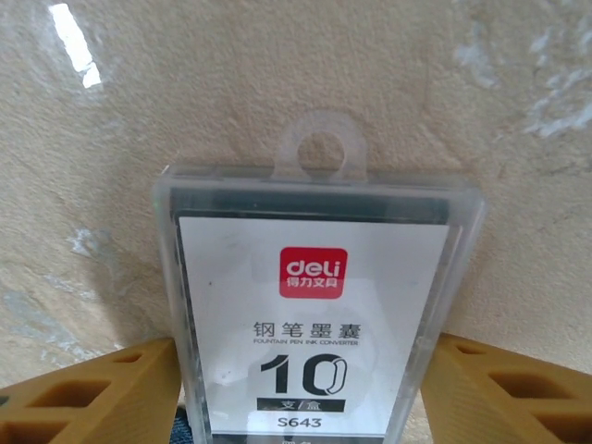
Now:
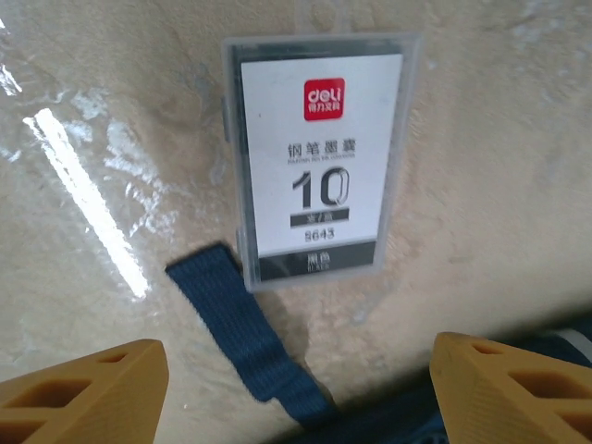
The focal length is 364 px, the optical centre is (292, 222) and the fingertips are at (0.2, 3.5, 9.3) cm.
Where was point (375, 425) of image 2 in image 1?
out of view
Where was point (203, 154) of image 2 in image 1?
[128, 324]
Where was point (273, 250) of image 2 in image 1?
[231, 428]
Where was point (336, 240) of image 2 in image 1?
[323, 430]
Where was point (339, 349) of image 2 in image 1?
out of view
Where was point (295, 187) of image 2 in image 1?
[265, 369]
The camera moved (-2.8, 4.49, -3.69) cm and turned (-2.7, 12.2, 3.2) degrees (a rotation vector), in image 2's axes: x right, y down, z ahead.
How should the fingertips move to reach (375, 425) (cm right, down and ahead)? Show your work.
Same point in image 1: out of view, so can't triangulate
Estimated depth ≈ 20.7 cm
Right of the camera ≈ 4.7 cm
Down from the camera ≈ 11.7 cm
From the fingertips = (right, down, depth) - fingertips = (4.7, 11.7, 20.7) - (0.2, 3.5, 9.3) = (4.5, 8.2, 11.4) cm
If I closed now, would that point be between the fingertips? no
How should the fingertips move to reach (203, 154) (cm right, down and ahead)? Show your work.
Same point in image 1: (128, 324)
Lens distortion: small
Corrected for the turn = (128, 324) rotated by (2.7, -12.2, -3.2) degrees = (33, 330)
Parallax in y = 330 - 154 = 176 px
Pixels from centre = 330 - 222 = 108 px
Depth = (focal length × move down - pixels from centre × move ahead) / parallax = (364 × 4.49 - 108 × (-3.69)) / 176 = (1634.36 - (-398.52)) / 176 = 2032.88 / 176 = 11.6 cm
Right of the camera = (x - centre x) × depth / focal length = (203 - 292) × 11.6 / 364 = -2.8 cm
Down from the camera = (y - centre y) × depth / focal length = (154 - 222) × 11.6 / 364 = -2.2 cm
From the fingertips = (right, down, depth) - fingertips = (-2.8, -2.2, 11.6) - (0.2, 3.5, 9.3) = (-3.0, -5.7, 2.3) cm
If I closed now, would that point be between the fingertips? no
